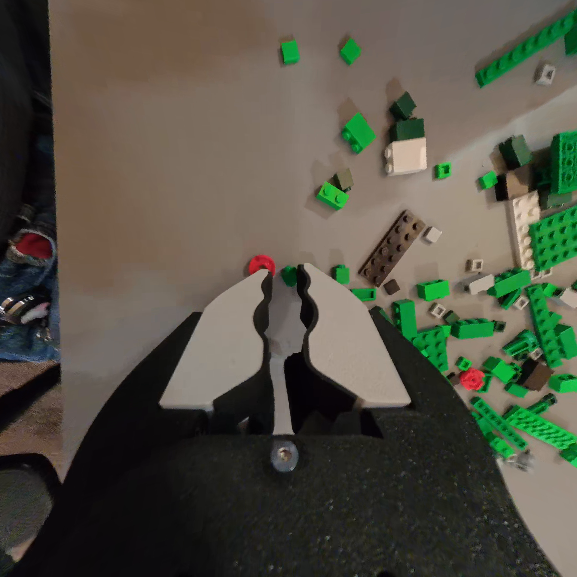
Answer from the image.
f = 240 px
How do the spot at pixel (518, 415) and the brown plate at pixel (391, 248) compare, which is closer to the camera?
Pretty sure it's the brown plate at pixel (391, 248).
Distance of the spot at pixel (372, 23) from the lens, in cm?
Estimated at 12.8 cm.
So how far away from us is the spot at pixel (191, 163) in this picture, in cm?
I'd say 13.4 cm.
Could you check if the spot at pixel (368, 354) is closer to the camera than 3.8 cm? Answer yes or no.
No.
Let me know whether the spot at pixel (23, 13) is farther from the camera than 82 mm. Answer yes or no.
Yes.
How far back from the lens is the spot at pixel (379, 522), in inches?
1.6 in, roughly.
